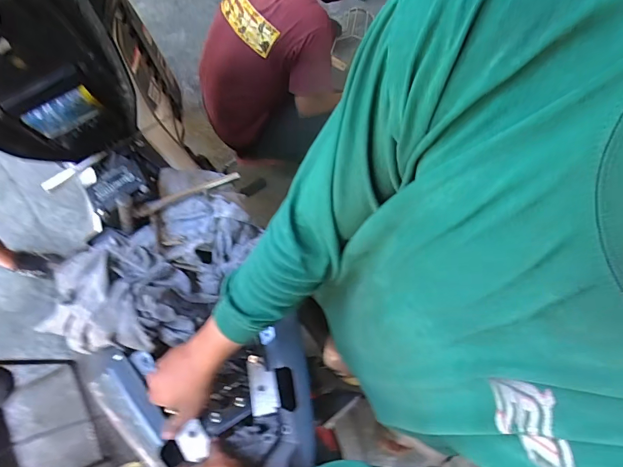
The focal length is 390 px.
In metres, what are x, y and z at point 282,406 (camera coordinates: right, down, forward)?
(-0.045, 0.265, 0.591)

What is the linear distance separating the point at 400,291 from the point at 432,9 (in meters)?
0.203

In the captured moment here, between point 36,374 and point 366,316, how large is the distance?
4.941 ft

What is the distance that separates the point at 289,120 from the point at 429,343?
1074mm

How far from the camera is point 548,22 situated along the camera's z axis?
0.575 ft

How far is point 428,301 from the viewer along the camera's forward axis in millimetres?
284

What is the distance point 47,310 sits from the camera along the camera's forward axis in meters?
1.544

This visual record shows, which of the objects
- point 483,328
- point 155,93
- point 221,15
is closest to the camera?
point 483,328

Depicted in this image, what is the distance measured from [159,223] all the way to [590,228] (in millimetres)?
729

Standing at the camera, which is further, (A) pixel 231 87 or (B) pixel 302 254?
(A) pixel 231 87

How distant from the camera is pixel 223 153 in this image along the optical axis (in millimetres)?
1584

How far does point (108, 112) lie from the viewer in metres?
0.742

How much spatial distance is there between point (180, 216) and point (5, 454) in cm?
76.9

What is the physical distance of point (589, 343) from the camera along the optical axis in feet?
0.627

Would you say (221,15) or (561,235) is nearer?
(561,235)

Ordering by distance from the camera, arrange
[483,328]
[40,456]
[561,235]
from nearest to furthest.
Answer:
[561,235]
[483,328]
[40,456]

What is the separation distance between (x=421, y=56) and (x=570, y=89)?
0.250ft

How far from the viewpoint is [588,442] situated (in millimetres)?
203

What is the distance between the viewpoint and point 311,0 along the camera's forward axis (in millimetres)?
1047

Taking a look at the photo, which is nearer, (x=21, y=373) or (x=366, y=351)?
(x=366, y=351)

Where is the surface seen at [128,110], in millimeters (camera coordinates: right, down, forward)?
(-359, -241, 760)

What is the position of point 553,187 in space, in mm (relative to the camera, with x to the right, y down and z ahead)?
(116, -22, 185)

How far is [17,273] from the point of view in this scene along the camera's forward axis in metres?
1.463
